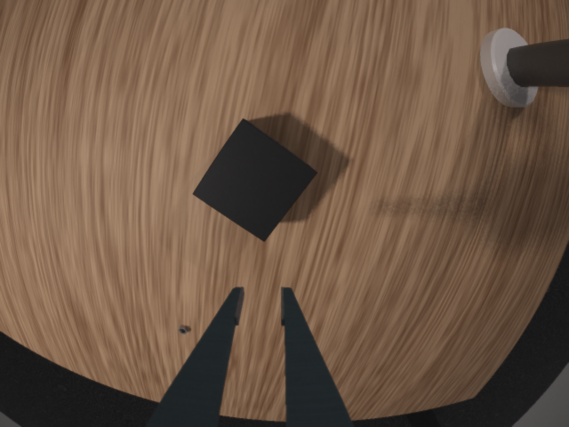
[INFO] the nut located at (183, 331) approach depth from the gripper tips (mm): 103
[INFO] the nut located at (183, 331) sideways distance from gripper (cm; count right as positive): -10.2
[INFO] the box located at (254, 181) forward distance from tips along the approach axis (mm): 75
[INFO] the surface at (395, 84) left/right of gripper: right
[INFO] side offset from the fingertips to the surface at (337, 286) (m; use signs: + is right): 0.065
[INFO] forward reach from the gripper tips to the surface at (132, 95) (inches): 4.5
